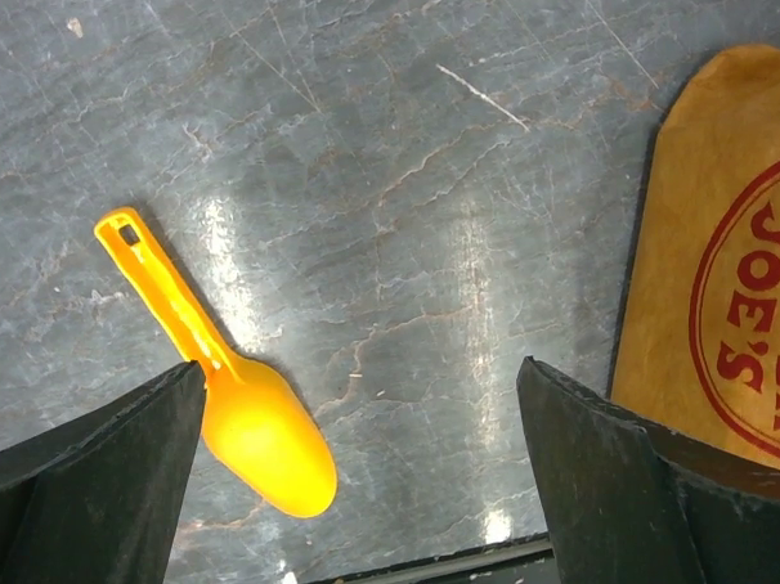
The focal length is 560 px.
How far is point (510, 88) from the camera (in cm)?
33.6
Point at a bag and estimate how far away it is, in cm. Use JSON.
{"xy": [762, 353], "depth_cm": 27.8}
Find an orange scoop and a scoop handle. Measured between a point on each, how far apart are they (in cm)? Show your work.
Orange scoop: at (261, 436), depth ~ 32.4 cm
Scoop handle: at (133, 247), depth ~ 31.1 cm
Gap across the image ~ 13.0 cm
Depth gap = 32.4 - 31.1 = 1.3 cm
Total distance = sqrt(gap across the image**2 + depth gap**2) = sqrt(13.0**2 + 1.3**2) = 13.1 cm
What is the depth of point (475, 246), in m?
0.356
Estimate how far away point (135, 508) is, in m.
0.103
